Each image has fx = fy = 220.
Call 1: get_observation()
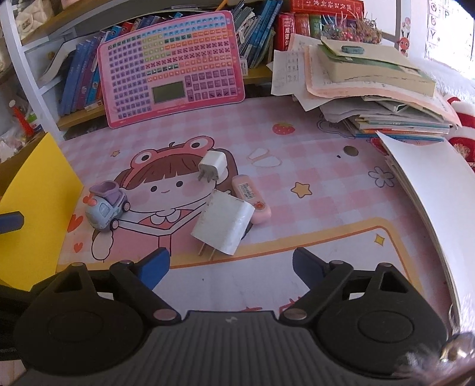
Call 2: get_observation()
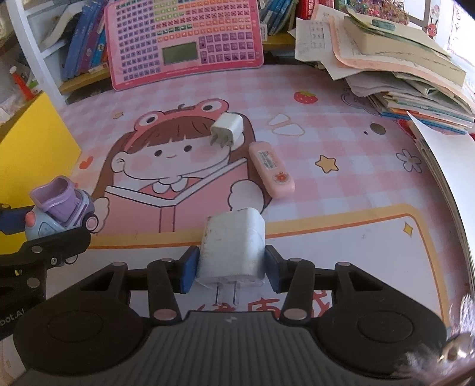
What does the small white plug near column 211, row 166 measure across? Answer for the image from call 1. 3.7 centimeters or so.
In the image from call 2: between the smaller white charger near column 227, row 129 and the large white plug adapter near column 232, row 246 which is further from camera The smaller white charger, by depth.
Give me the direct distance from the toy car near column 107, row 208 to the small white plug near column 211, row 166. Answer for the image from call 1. Approximately 14.0 centimeters.
